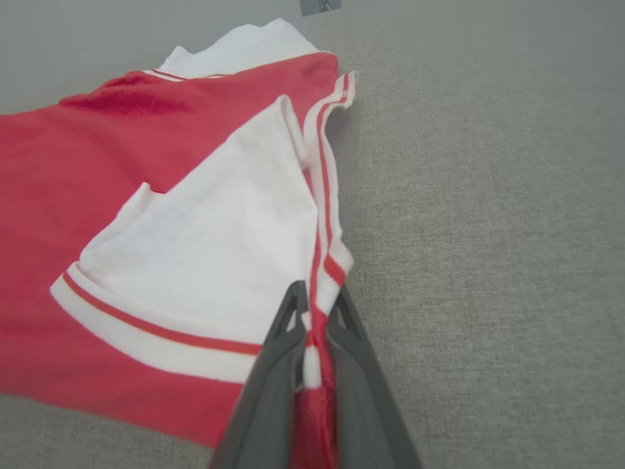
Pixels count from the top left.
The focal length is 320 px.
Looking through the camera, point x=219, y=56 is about 274 mm away.
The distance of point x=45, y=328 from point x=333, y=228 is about 149 mm.
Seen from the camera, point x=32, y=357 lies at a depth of 142 mm.
